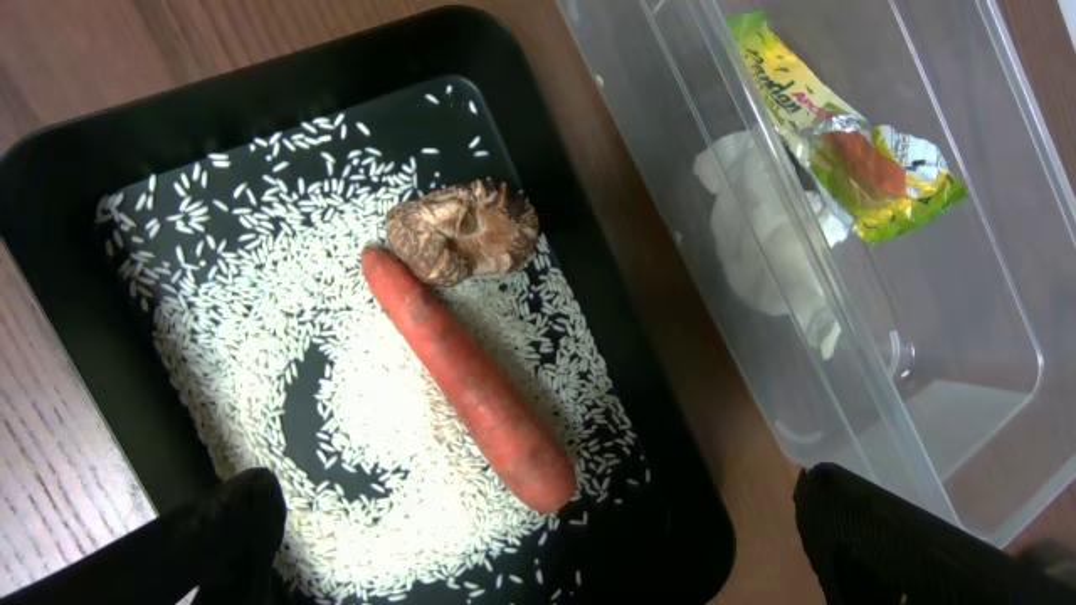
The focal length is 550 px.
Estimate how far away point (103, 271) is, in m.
0.205
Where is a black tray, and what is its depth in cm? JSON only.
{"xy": [94, 153], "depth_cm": 18.9}
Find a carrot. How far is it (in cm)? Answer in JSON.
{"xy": [525, 454], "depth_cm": 22.3}
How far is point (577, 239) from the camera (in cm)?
24.4
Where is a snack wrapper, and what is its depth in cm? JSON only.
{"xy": [880, 168], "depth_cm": 22.9}
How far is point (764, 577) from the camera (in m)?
0.293
